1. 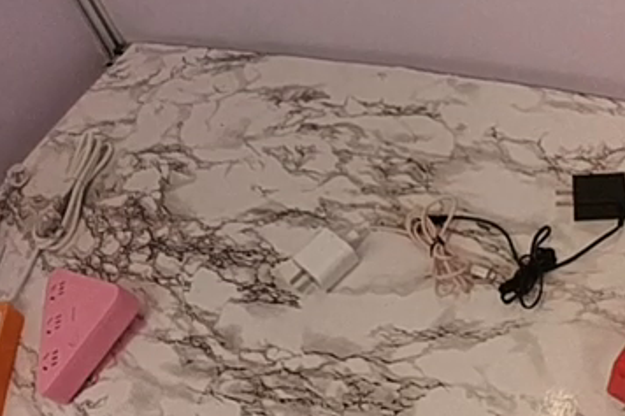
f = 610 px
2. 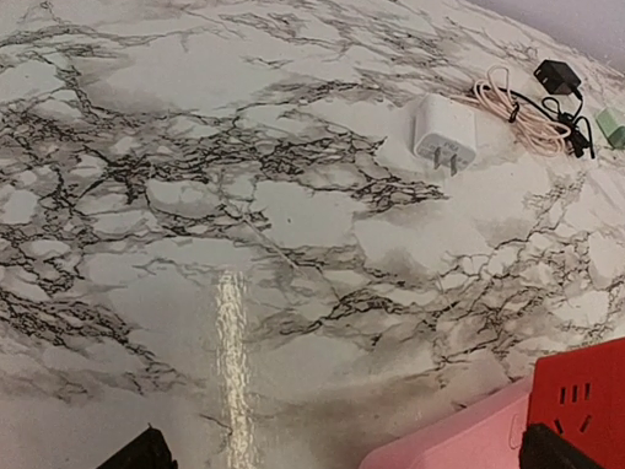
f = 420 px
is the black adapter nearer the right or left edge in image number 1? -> right
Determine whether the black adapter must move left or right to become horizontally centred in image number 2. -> left
